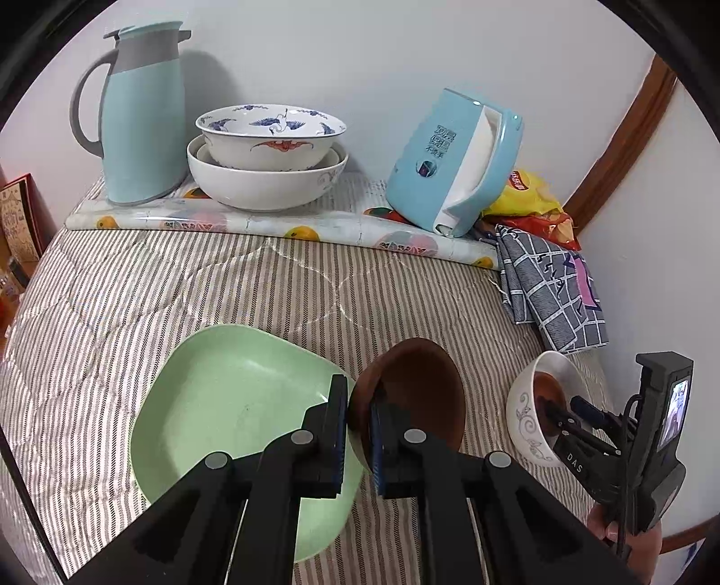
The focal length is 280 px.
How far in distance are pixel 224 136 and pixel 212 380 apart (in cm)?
21.8

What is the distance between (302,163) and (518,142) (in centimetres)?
23.3

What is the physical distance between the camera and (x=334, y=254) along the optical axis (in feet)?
0.980

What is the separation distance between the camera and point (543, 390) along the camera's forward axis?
23.6 cm

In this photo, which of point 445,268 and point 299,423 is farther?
point 445,268

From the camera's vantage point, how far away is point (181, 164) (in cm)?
28.1

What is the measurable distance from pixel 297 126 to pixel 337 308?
0.896 feet

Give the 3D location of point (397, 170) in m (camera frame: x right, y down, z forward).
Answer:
(0.059, -0.200, 0.350)

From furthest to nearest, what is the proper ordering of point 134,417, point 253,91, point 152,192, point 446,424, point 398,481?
point 253,91 → point 152,192 → point 134,417 → point 446,424 → point 398,481

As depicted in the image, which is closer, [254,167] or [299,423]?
[299,423]

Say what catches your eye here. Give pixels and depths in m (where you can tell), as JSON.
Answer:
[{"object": "leaning blue kettle", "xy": [450, 162], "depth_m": 0.287}, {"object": "dark brown bowl", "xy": [416, 391], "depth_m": 0.128}, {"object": "light blue jug", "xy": [139, 112]}, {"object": "white bowl", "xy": [524, 405], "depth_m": 0.202}, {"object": "small terracotta bowl", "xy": [546, 396], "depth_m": 0.233}, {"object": "pale green square plate", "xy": [234, 410], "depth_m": 0.170}]

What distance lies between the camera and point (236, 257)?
261 mm

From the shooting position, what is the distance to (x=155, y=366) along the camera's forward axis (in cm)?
17.9

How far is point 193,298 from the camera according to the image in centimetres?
22.2

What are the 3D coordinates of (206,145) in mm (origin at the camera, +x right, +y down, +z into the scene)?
(-172, -194, 243)

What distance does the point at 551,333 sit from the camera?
0.282m

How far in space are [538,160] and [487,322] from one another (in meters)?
0.408

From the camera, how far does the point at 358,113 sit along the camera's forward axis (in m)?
0.344
